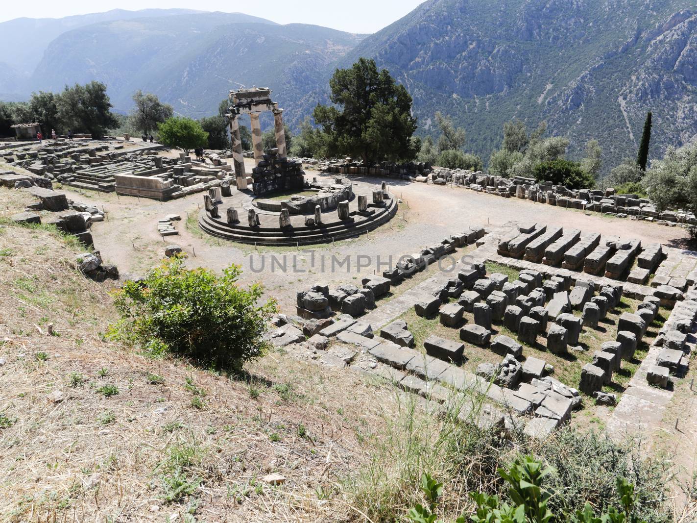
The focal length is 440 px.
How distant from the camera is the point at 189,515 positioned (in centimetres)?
406

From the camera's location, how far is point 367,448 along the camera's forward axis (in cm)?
553

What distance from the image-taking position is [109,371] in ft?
20.5

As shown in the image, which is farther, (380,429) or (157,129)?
(157,129)

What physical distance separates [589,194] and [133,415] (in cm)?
2639

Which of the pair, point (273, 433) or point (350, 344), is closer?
point (273, 433)

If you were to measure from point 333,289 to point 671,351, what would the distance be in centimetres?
1031

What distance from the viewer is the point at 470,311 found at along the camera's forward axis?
1414 cm

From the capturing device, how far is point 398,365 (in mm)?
10665

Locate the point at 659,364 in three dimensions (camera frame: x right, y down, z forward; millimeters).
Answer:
(7747, 2573, 10623)

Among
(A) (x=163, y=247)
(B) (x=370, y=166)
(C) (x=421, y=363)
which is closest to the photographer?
(C) (x=421, y=363)

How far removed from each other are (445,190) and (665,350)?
2014cm

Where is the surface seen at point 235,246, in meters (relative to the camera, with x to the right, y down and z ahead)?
(-5.46, -0.71, 21.19)

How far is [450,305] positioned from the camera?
13.9 meters

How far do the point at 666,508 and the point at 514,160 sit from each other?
3876cm

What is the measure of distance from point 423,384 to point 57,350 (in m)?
6.70

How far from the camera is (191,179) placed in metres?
33.1

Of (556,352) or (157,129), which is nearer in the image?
(556,352)

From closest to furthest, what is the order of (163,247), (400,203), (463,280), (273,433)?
(273,433)
(463,280)
(163,247)
(400,203)

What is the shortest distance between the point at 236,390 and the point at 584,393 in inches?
326

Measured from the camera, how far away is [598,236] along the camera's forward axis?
18855mm

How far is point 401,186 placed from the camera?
31513 mm

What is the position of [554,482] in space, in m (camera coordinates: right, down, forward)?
(2.24, 2.40, 4.67)
